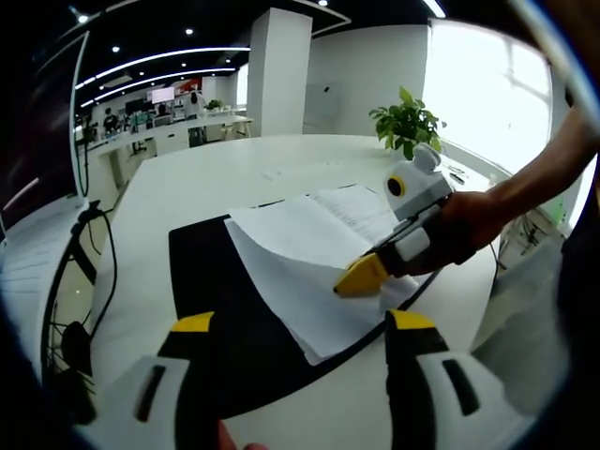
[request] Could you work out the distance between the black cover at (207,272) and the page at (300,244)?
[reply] Estimated: 14.8 cm.
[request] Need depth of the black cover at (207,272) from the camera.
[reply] Its depth is about 25.0 cm.
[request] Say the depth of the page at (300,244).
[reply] 31.1 cm.
